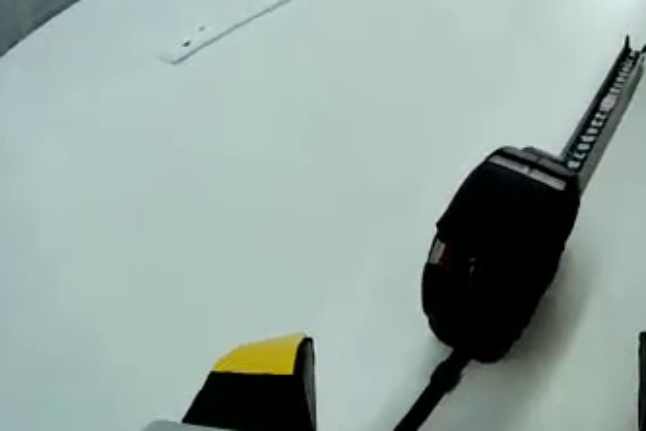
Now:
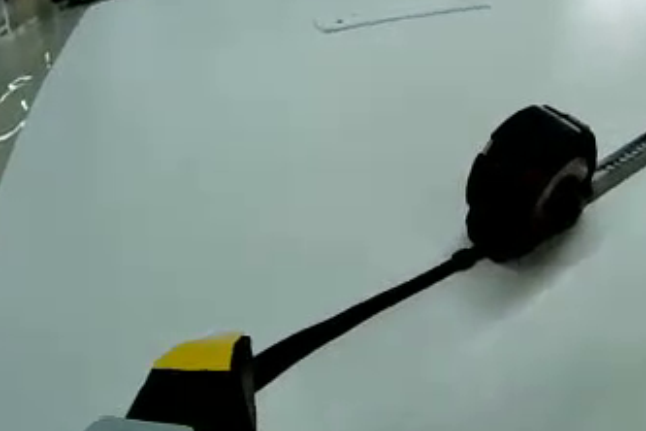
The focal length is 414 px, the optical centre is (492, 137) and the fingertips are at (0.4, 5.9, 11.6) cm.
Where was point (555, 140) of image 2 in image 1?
[534, 210]
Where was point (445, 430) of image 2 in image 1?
out of view
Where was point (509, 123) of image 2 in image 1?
[458, 204]
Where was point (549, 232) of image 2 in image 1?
[540, 299]
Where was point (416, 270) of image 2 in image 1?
[398, 416]
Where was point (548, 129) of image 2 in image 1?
[517, 196]
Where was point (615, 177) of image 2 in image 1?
[585, 173]
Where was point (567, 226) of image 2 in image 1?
[554, 275]
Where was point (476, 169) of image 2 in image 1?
[429, 281]
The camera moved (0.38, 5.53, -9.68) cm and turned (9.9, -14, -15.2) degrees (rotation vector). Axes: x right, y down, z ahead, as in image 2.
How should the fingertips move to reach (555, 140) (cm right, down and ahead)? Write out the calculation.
Match in image 1: (534, 210)
Lens distortion: small
Corrected for the turn = (534, 210) rotated by (-9.9, 14, 15.2) degrees = (611, 316)
Parallax in y = 316 - 140 = 176 px
Pixels from centre = 316 - 137 = 179 px
Depth = (focal length * move down - pixels from centre * move ahead) / parallax = (414 * 5.53 - 179 * (-9.68)) / 176 = (2289.42 - (-1732.72)) / 176 = 4022.14 / 176 = 22.9 cm
Right of the camera = (x - centre x) * depth / focal length = (555 - 492) * 22.9 / 414 = 3.5 cm
Down from the camera = (y - centre y) * depth / focal length = (140 - 137) * 22.9 / 414 = 0.2 cm
From the fingertips = (right, down, depth) - fingertips = (3.5, 0.2, 22.9) - (0.4, 5.9, 11.6) = (3.1, -5.7, 11.3) cm
Between the fingers? no
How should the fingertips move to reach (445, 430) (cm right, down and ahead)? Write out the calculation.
Match in image 1: out of view, so can't triangulate
Depth ~ 16.0 cm
Right of the camera ~ -2.2 cm
Down from the camera ~ 13.9 cm
From the fingertips = (right, down, depth) - fingertips = (-2.2, 13.9, 16.0) - (0.4, 5.9, 11.6) = (-2.6, 8.0, 4.4) cm
Between the fingers? no
